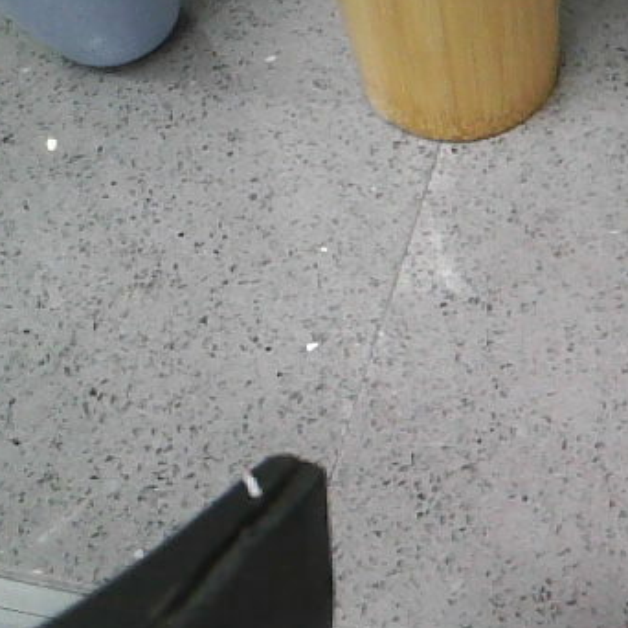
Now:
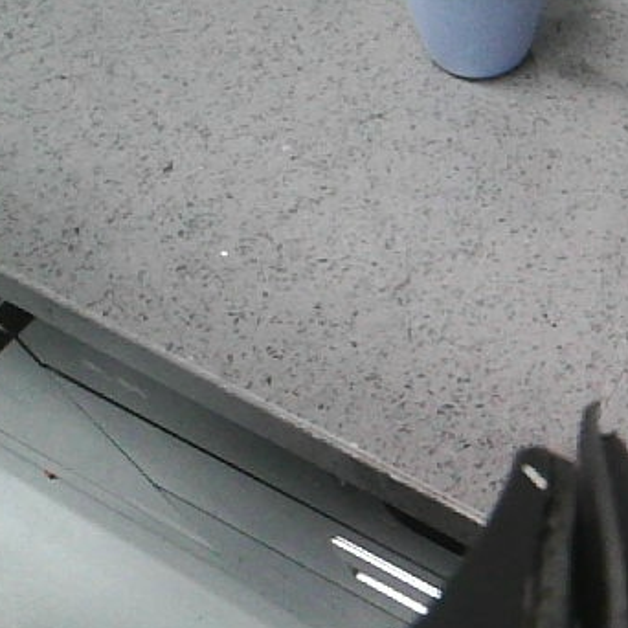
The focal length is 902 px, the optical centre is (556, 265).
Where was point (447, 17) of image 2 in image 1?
[42, 0]
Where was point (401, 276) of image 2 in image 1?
[63, 338]
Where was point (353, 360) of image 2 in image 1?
[18, 463]
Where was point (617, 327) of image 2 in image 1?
[346, 330]
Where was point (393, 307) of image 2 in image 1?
[60, 381]
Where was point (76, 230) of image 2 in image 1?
out of view
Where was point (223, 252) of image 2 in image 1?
out of view
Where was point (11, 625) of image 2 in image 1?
out of view
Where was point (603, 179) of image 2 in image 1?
[299, 152]
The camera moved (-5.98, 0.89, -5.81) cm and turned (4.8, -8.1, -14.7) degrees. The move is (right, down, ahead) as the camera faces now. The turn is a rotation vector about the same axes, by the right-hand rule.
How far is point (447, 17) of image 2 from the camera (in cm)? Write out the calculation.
Same point in image 1: (42, 0)
Lens distortion: small
Corrected for the turn = (42, 0) rotated by (-4.8, 8.1, 14.7) degrees = (274, -2)
Shift in x = 274 − 447 = -173 px
Pixels from centre = 274 − 556 = -282 px
Depth = (focal length × move right − pixels from centre × move ahead) ÷ shift = (902 × (-5.98) − (-282) × (-5.81)) ÷ (-173) = (-5393.96 − 1638.42) ÷ (-173) = -7032.38 ÷ (-173) = 40.6 cm
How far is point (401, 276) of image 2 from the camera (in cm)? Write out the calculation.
Same point in image 1: (63, 338)
Lens distortion: small
Corrected for the turn = (63, 338) rotated by (-4.8, 8.1, 14.7) degrees = (203, 302)
Shift in x = 203 − 401 = -198 px
Pixels from centre = 203 − 556 = -353 px
Depth = (focal length × move right − pixels from centre × move ahead) ÷ shift = (902 × (-5.98) − (-353) × (-5.81)) ÷ (-198) = (-5393.96 − 2050.93) ÷ (-198) = -7444.89 ÷ (-198) = 37.6 cm
